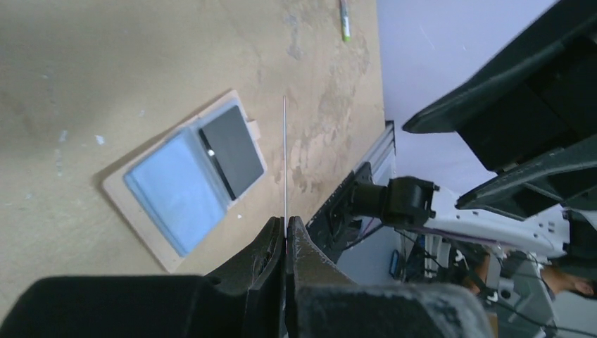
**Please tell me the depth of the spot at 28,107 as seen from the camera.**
Its depth is about 17.7 centimetres.

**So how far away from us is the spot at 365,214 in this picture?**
Approximately 56.3 centimetres.

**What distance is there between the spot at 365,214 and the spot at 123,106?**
That's roughly 44.0 centimetres.

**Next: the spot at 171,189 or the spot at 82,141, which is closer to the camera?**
Should be the spot at 82,141.

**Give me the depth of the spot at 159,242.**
It's roughly 25.4 centimetres from the lens.

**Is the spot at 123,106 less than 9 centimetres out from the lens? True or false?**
false

